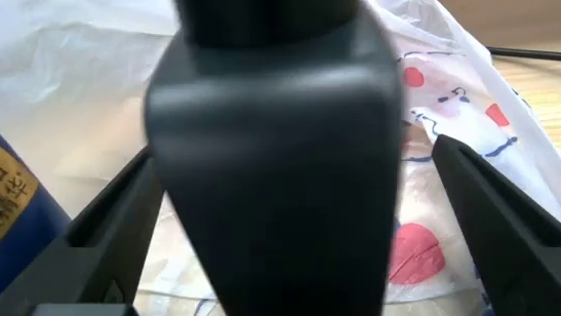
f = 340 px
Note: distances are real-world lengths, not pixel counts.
**Question:** What's the as-the-crow-flies distance from pixel (34,106) to pixel (417,293)? A rough figure will do.
**Answer:** 19 centimetres

**Question:** what is distance of the bag near (488,100) to the camera
A rough figure will do. Not visible? Then just say 'n/a'.
**Answer:** 12 centimetres

**Question:** What's the length of the vector from pixel (415,255) to pixel (446,58)? A rough figure will do.
**Answer:** 8 centimetres

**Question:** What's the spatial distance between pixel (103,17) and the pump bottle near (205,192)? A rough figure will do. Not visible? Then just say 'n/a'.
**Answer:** n/a

